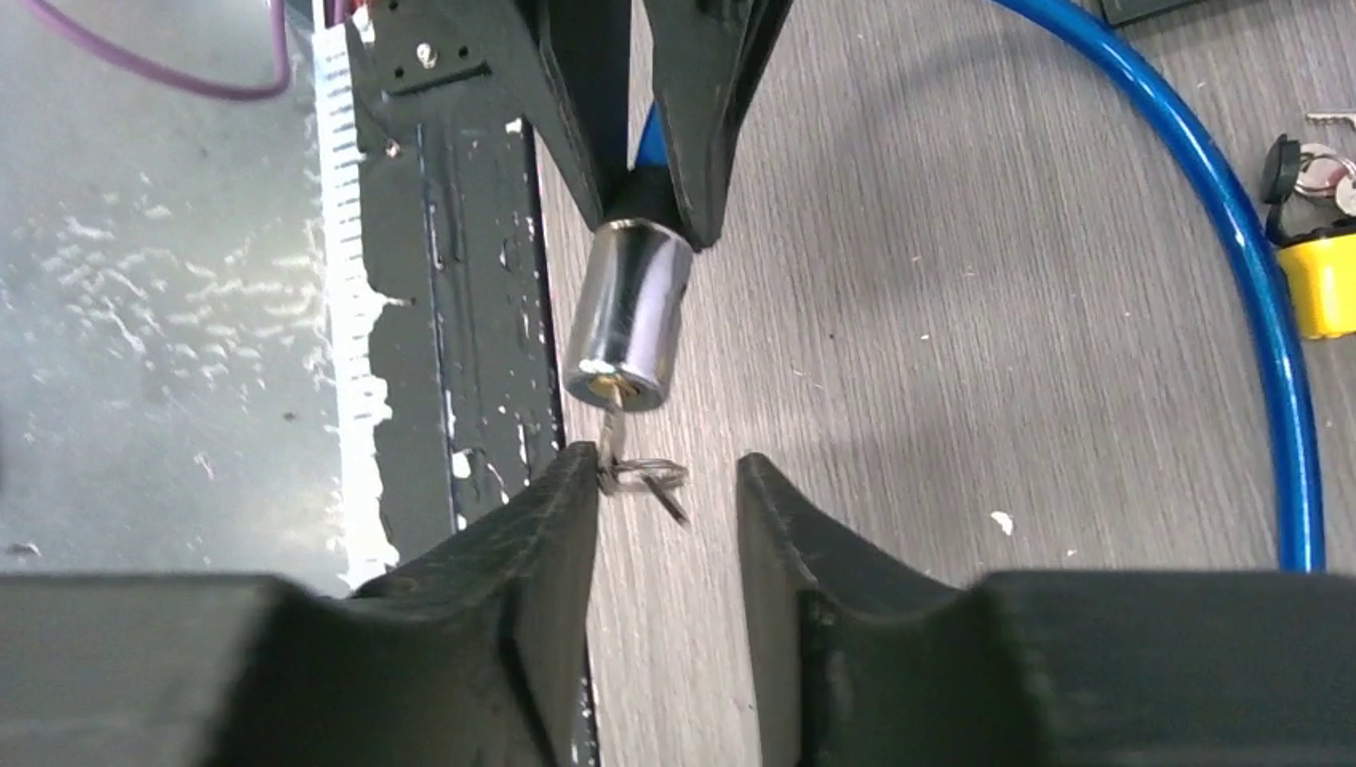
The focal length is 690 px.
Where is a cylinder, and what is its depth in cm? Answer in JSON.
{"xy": [629, 315], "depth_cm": 15.0}
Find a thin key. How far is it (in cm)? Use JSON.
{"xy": [1315, 115], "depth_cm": 26.4}
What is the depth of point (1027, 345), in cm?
28.7
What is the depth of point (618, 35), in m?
0.16
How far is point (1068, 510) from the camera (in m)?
0.28
